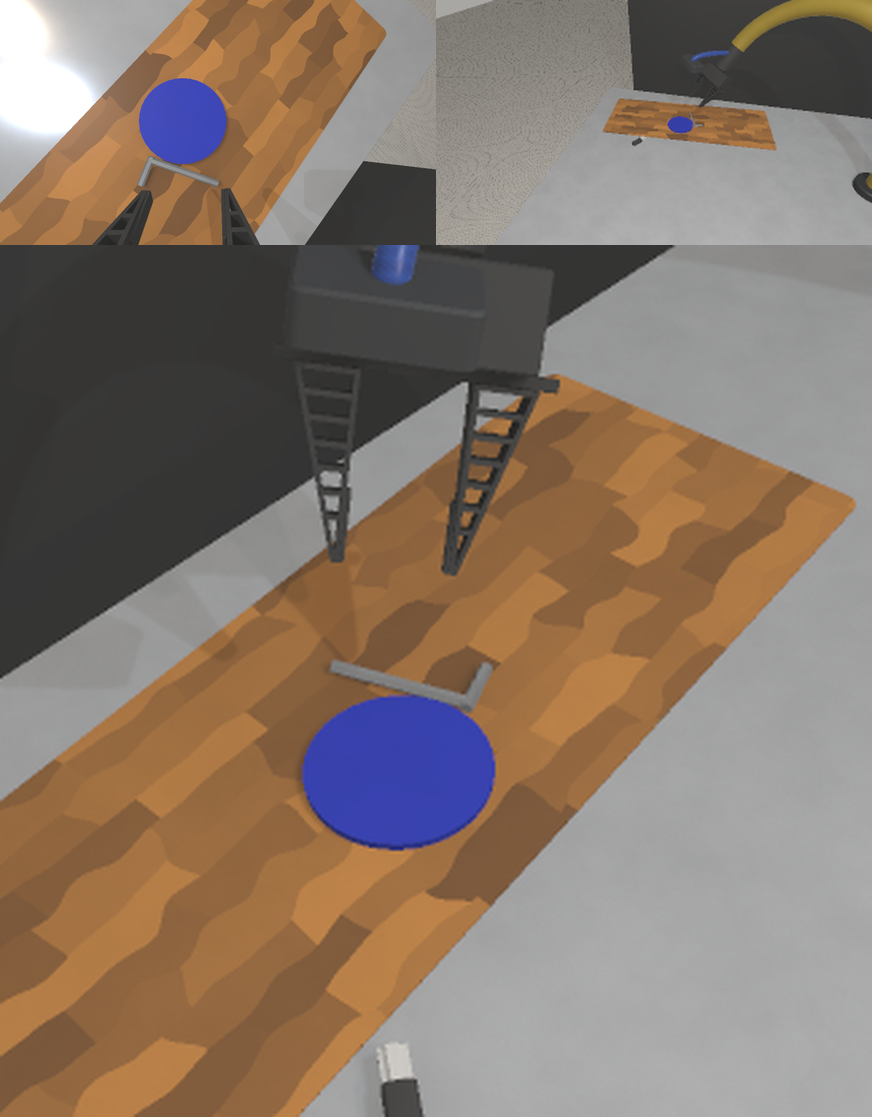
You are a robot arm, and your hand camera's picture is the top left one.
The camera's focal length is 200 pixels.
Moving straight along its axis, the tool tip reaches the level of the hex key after 6.0 cm.
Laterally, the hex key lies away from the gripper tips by 2.3 cm to the left.
